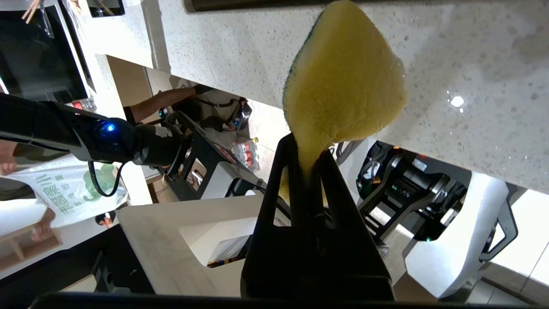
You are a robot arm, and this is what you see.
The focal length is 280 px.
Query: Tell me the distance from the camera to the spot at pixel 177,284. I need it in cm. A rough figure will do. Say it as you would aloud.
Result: twenty-three centimetres
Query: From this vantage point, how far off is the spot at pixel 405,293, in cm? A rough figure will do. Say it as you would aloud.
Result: ninety-nine centimetres
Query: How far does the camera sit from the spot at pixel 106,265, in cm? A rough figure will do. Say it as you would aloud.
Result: twenty-four centimetres
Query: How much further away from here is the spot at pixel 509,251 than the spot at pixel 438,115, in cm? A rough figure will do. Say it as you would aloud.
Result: seventy-five centimetres
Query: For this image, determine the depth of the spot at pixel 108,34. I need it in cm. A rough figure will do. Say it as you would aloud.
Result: seventy-four centimetres
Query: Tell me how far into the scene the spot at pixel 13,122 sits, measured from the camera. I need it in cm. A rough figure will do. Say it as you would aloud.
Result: thirty-seven centimetres
